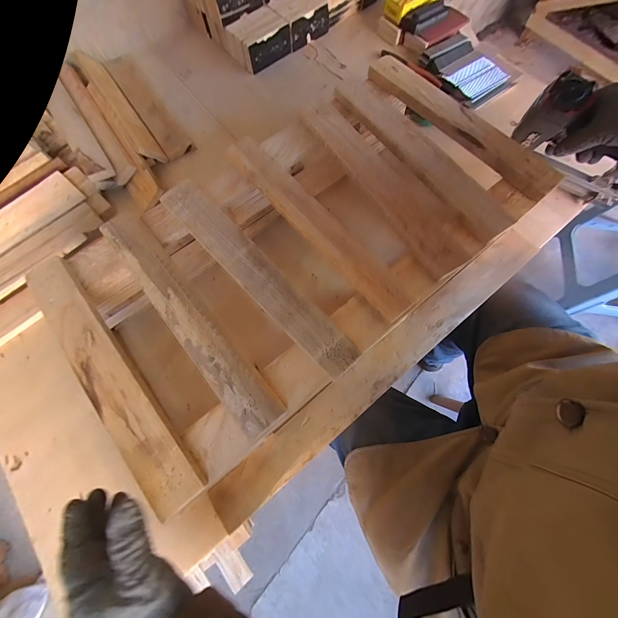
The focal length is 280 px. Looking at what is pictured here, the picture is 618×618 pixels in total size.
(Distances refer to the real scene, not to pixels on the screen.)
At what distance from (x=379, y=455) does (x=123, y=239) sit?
0.49 metres

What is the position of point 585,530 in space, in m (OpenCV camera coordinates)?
(0.148, 0.118, 0.151)

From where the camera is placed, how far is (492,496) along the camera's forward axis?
0.808 ft

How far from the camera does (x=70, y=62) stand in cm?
61.2

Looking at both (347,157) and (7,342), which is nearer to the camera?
(347,157)

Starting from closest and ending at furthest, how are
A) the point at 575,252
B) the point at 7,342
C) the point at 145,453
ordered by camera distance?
the point at 145,453 < the point at 7,342 < the point at 575,252

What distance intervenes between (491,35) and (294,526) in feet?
7.03

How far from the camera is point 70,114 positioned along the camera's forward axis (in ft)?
1.87

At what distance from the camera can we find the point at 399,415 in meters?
0.49

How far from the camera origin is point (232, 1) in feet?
1.95

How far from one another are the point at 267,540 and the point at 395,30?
1383 millimetres

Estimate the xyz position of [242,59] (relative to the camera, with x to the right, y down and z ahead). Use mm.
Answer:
(-152, -572, 648)

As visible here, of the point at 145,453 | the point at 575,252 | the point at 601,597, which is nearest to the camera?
the point at 601,597

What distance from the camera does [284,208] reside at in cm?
39.2

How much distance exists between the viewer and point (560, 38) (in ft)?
3.86

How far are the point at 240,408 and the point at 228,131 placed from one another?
0.59 metres

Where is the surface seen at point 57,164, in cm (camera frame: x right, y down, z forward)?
(-47.9, -27.5, 53.8)

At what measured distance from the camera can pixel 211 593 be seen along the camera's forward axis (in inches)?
10.75

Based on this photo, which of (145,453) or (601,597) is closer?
(601,597)

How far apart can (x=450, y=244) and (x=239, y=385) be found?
1.038 ft

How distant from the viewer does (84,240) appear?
51.2 cm

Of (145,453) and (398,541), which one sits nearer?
(145,453)

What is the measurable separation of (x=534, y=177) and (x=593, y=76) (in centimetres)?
156.9
